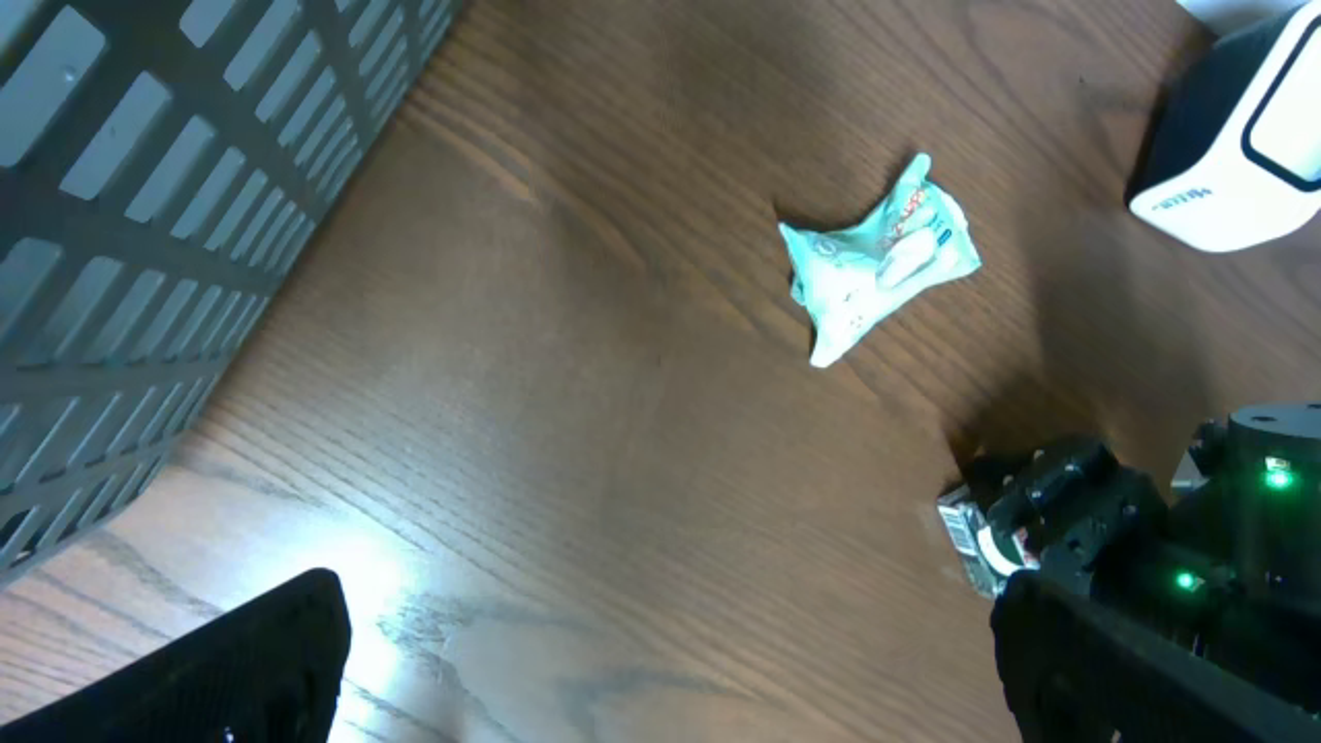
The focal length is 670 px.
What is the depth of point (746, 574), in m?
0.376
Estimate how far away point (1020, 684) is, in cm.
8.5
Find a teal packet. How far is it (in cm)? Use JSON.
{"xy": [863, 267], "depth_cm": 35.1}
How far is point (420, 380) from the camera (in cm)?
33.5
